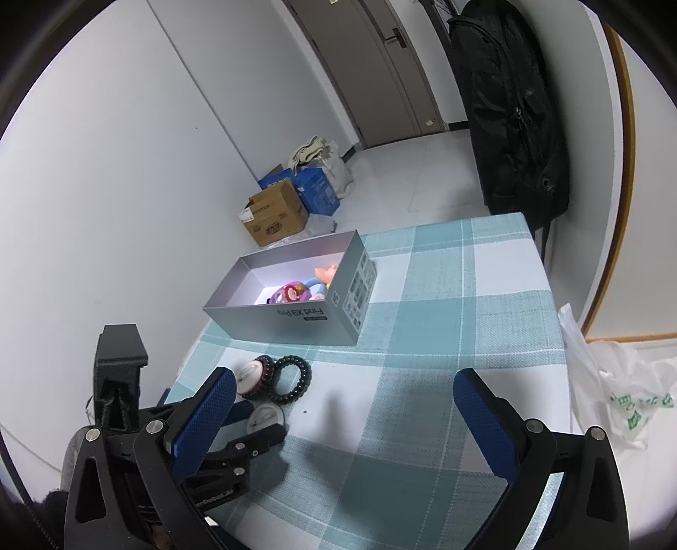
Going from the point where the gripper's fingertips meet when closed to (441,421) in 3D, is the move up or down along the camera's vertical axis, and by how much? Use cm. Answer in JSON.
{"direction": "down", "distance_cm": 4.9}

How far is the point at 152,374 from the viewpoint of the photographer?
0.81m

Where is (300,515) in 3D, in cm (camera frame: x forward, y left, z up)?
(13.6, 3.3, -15.9)

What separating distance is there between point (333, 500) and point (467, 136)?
230.3 cm

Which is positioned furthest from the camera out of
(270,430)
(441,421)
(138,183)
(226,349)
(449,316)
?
(138,183)

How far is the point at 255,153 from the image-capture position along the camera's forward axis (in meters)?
1.28

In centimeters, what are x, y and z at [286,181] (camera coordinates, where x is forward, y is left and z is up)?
(114.5, 28.3, 54.0)

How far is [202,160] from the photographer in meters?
0.99

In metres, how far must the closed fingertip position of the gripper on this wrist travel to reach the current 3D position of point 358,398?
0.08

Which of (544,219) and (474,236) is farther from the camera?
(544,219)

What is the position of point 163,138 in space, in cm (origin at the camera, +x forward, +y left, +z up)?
(78.5, 80.8, 68.8)

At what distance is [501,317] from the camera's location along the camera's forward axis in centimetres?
18.4

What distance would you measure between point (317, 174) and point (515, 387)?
1.41 m

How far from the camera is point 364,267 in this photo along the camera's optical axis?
0.26 metres

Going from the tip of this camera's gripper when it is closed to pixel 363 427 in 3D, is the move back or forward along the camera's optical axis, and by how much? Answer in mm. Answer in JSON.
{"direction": "forward", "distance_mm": 45}

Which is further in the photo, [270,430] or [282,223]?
[282,223]

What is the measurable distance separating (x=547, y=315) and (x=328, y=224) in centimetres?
118.6

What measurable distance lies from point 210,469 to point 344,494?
0.300 ft

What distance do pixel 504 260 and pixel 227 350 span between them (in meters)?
0.34

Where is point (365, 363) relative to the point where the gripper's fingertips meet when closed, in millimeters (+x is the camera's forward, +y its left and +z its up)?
(87, -15, -22)

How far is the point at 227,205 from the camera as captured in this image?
1.14 metres

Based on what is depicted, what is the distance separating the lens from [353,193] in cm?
158.5

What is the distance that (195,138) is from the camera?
36.73 inches

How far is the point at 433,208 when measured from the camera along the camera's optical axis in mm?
1108

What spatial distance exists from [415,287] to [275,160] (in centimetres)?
151.9

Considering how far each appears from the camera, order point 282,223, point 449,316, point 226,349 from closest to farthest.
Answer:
1. point 449,316
2. point 226,349
3. point 282,223

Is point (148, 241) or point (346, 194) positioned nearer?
point (148, 241)
